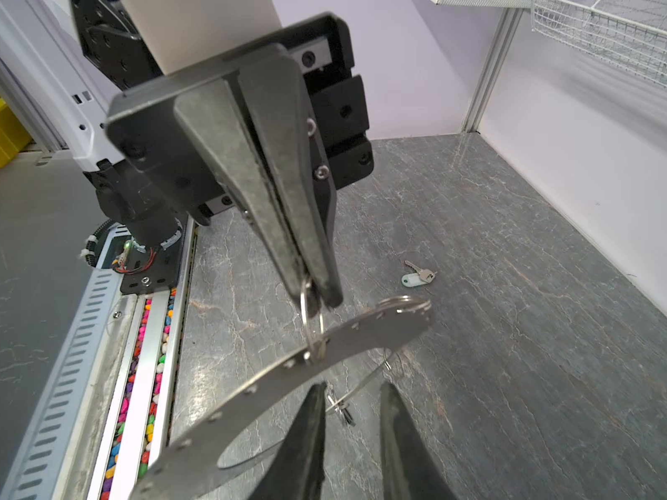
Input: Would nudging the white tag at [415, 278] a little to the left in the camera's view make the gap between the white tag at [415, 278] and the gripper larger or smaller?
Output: Smaller.
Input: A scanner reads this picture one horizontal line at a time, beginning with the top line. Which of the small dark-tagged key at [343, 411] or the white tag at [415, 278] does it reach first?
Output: The white tag.
